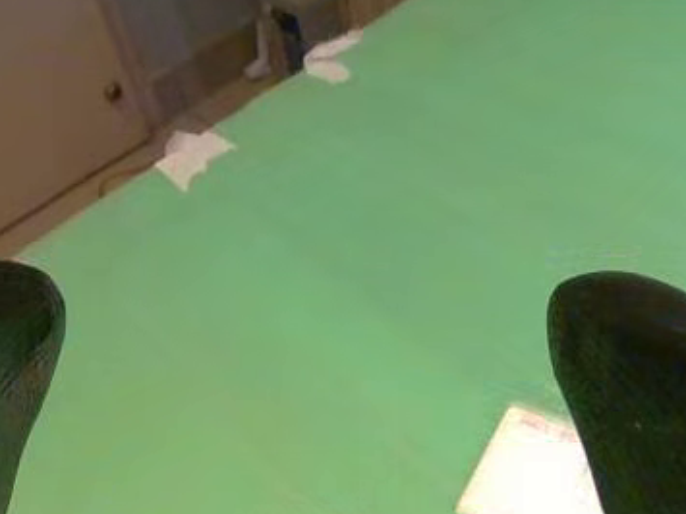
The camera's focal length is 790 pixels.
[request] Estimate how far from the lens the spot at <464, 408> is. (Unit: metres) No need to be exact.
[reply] 0.35 m
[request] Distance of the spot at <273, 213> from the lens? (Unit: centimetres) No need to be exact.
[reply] 46 cm
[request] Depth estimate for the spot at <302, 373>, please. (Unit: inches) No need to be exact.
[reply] 15 in
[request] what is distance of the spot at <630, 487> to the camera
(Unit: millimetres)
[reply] 89 mm
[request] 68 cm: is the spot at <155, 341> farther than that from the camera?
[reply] no
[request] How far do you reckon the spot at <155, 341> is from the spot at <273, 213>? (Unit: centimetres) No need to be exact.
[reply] 10 cm
